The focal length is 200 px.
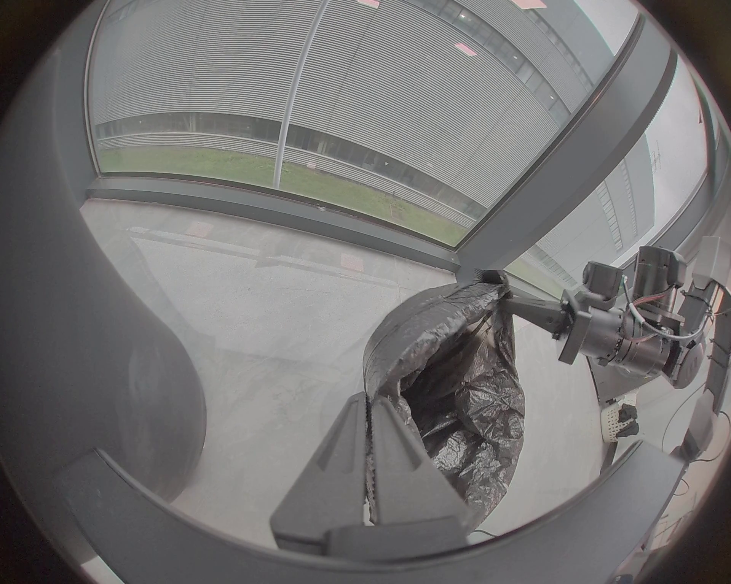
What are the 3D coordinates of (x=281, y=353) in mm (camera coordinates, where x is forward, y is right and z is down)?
(352, -161, 116)

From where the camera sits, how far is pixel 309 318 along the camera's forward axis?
412 millimetres

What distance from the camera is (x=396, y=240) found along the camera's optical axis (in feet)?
1.96

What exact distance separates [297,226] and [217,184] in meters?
0.28

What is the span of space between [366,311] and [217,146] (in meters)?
0.59

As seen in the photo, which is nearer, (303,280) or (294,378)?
(294,378)

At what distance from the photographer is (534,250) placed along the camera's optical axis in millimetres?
730

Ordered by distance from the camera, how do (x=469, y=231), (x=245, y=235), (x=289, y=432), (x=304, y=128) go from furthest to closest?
(x=469, y=231) → (x=245, y=235) → (x=304, y=128) → (x=289, y=432)

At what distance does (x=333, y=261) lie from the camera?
1.696ft

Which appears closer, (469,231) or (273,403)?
(273,403)

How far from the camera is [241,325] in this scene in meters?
0.35

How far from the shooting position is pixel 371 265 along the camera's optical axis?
0.56 metres

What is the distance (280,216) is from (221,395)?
441 mm

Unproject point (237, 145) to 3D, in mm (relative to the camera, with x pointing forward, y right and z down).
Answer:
(378, -330, -380)

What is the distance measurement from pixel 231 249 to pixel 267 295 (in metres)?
0.16

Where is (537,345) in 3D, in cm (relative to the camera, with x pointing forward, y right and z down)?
(73.9, 82.2, 25.2)

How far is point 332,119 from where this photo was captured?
1.188ft

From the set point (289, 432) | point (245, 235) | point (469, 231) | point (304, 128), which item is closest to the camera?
point (289, 432)

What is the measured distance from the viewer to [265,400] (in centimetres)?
29.7

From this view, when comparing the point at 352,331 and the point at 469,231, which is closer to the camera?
the point at 352,331

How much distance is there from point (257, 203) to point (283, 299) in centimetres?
28.3

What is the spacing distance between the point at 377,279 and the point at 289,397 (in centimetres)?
36.4

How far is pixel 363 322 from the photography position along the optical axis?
0.46 meters
